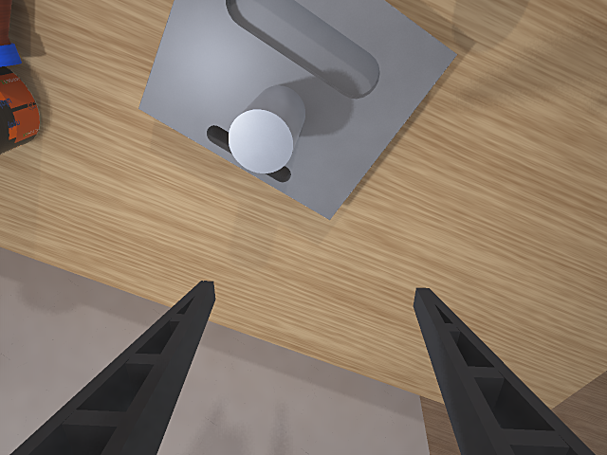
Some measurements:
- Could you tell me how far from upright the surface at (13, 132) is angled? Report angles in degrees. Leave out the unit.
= 0
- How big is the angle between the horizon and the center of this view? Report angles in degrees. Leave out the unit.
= 58
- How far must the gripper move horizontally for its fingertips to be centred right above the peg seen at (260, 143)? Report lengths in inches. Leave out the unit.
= 1.6
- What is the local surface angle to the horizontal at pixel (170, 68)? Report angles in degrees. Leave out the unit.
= 0
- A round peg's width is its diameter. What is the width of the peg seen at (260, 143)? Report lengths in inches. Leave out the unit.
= 1.5
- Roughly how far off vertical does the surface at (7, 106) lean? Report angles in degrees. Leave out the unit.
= 0
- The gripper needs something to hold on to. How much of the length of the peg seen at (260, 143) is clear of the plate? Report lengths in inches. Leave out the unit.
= 2.6
